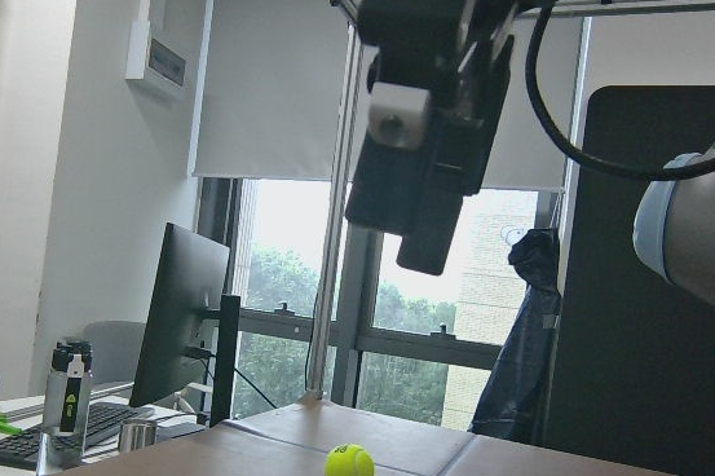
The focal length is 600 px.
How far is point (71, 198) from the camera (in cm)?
230.0
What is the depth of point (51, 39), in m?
2.209
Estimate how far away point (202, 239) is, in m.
1.192
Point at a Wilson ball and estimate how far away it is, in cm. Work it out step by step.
Position in the image: (348, 465)
Edge pixels: (325, 469), (374, 469)
Apparent size = 374 - 325 = 49 px
Physical size ≈ 6.4 cm
Depth = focal length × physical size / apparent size = 600 × 6.4 / 49 = 78.4 cm
